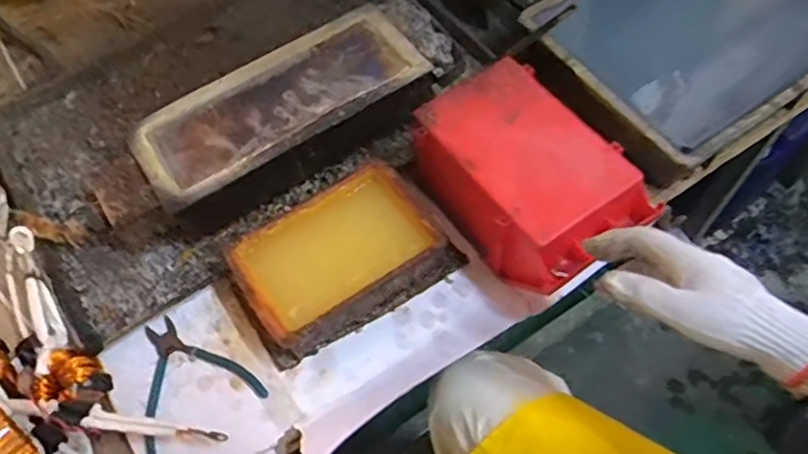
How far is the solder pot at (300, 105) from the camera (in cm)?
75.5
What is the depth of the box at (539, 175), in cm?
67.4
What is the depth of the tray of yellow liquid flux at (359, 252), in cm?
67.3
